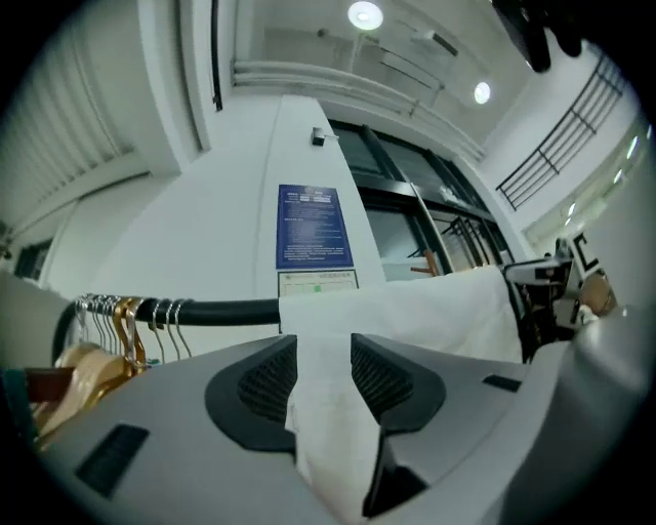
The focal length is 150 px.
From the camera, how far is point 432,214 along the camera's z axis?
1.539 m

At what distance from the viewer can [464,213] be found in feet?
5.785

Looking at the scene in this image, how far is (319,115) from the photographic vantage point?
52.78 inches

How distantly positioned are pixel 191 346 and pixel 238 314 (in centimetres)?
47.6

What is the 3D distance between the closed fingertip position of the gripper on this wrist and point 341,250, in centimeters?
53.4

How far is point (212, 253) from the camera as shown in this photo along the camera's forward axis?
50.8 cm

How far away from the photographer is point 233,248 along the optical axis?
53.5 cm

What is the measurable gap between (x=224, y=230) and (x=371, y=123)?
319.5 centimetres

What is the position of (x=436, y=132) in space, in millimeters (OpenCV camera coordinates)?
(2471, -2863, 2451)

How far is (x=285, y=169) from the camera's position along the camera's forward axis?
2.569 feet

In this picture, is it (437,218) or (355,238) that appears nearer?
(355,238)

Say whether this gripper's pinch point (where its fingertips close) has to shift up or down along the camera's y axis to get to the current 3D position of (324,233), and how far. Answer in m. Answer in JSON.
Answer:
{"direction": "up", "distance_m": 0.166}

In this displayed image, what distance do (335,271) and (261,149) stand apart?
0.930 meters

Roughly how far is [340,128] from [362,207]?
2581mm

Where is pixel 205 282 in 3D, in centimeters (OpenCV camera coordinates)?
(-42.1, 7.9, 46.0)

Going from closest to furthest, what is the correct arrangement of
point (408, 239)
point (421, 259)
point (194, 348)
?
point (194, 348) < point (421, 259) < point (408, 239)

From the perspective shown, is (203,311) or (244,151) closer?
(203,311)

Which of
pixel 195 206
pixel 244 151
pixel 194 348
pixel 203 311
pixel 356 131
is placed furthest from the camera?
pixel 356 131

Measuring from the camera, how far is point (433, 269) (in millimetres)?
565

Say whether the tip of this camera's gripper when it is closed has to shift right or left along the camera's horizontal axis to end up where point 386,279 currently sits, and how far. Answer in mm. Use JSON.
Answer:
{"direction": "right", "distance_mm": 435}

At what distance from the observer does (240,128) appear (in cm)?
94.6

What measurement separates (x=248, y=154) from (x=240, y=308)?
41.52 inches

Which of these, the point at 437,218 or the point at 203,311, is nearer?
the point at 203,311

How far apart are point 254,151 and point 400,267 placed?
1333 mm

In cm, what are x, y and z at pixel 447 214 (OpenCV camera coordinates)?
(155.4, -57.9, 165.1)

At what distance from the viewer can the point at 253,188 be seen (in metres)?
0.683

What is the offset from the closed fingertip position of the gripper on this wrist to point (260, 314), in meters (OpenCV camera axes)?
(-0.069, -0.003, 0.024)
